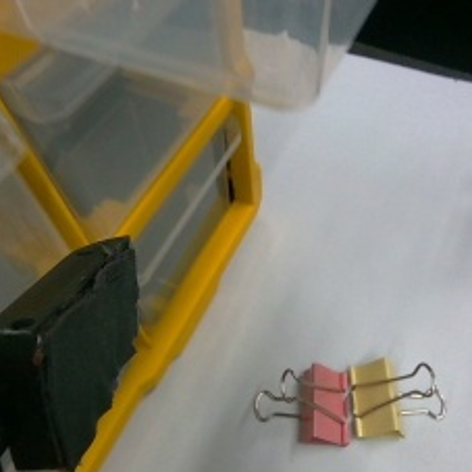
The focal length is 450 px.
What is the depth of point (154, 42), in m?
0.090
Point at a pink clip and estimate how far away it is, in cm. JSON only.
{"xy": [323, 381], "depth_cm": 26.0}
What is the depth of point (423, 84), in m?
0.435
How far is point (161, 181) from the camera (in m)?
0.213
